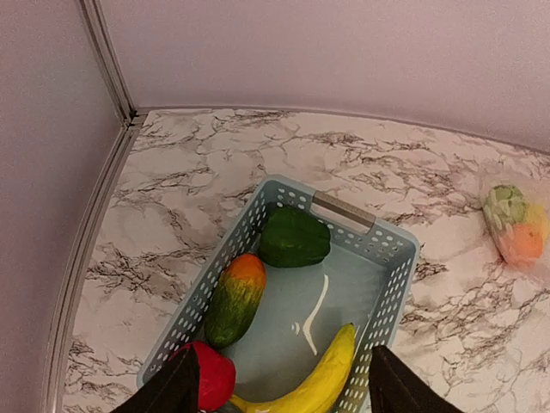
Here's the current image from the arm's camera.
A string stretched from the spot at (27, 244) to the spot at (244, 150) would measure 393 millimeters.
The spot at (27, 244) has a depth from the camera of 318 millimeters.
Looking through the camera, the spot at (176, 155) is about 484 millimeters away.
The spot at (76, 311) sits 336 millimeters from the camera.
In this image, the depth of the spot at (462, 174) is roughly 491 millimeters.
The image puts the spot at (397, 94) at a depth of 529 millimeters.
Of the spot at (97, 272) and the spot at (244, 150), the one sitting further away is the spot at (244, 150).
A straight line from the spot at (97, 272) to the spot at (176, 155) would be 240 millimeters long.
